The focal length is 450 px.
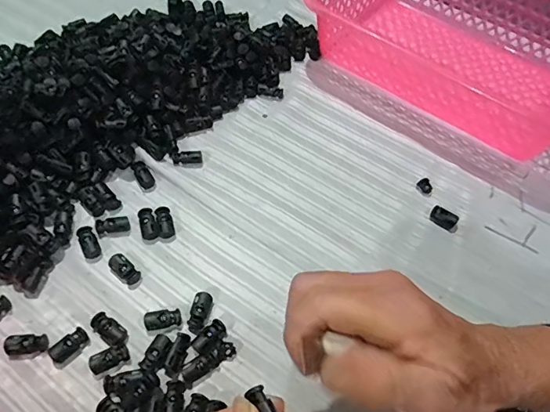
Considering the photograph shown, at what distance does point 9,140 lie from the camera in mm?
376

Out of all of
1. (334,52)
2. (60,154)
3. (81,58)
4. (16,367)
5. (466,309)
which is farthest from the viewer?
(334,52)

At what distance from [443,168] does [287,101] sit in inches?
6.72

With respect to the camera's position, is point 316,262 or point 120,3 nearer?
point 316,262

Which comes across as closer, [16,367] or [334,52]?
[16,367]

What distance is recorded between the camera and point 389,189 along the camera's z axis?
16.37 inches

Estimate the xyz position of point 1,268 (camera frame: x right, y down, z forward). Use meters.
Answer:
(-0.208, 0.047, 0.342)

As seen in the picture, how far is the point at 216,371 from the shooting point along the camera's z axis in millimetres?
327

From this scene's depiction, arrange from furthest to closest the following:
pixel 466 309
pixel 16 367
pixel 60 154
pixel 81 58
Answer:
pixel 81 58
pixel 60 154
pixel 466 309
pixel 16 367

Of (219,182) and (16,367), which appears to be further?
(219,182)

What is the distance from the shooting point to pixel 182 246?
37.9 centimetres

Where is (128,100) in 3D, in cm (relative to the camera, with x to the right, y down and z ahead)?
(-13.6, -9.8, 41.9)

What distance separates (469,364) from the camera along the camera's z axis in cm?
19.4

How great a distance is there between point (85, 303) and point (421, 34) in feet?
1.495

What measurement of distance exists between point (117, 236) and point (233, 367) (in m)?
0.145

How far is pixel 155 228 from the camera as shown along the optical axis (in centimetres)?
37.6

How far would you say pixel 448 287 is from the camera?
1.186 feet

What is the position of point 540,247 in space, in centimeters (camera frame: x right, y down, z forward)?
(22.3, 3.5, 38.0)

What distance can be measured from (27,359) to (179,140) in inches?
8.71

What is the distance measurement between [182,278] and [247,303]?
0.057 meters

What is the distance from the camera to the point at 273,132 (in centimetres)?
44.8

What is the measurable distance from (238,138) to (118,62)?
134 mm

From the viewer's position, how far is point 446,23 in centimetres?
53.3
